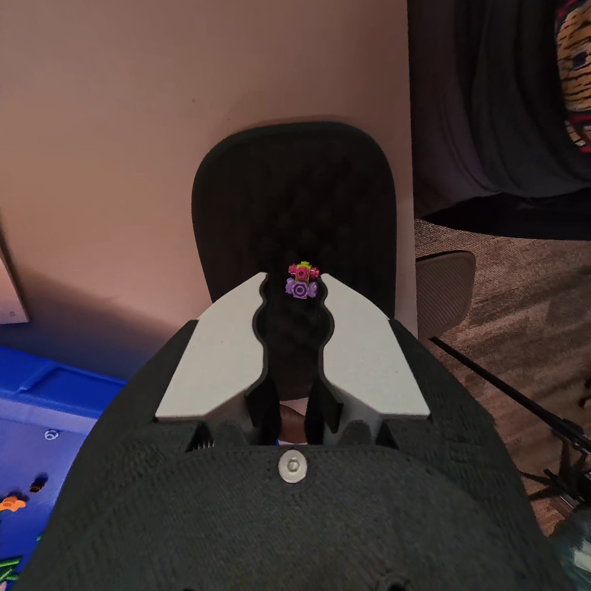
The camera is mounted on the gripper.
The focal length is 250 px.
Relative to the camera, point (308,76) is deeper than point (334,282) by two centimetres.
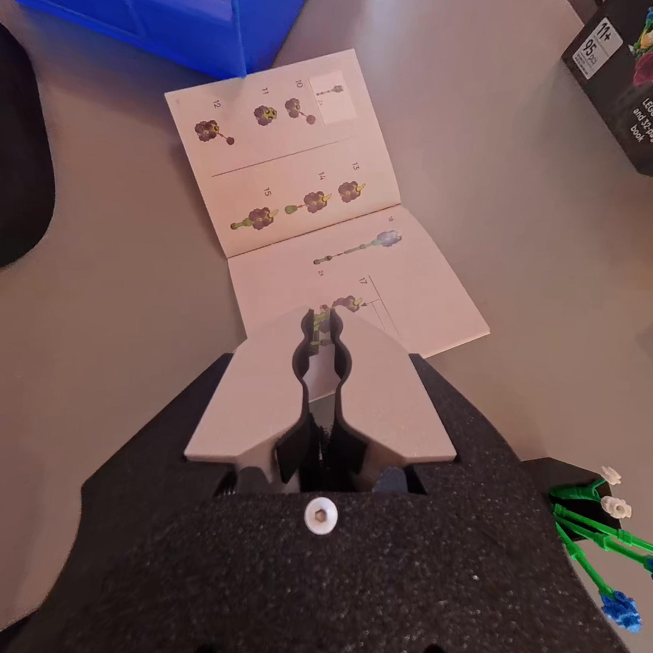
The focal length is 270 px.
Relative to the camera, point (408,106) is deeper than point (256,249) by three centimetres.
